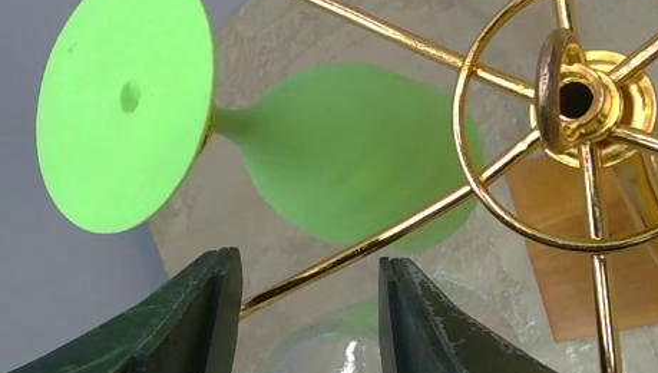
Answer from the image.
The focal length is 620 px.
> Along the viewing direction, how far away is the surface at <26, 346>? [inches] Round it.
Depth: 20in.
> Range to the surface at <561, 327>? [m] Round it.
Estimated at 0.41m.
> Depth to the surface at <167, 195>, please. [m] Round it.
It's about 0.16m away.
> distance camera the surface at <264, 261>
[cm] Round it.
Looks like 57cm.
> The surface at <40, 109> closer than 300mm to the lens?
yes
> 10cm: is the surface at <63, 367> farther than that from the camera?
no
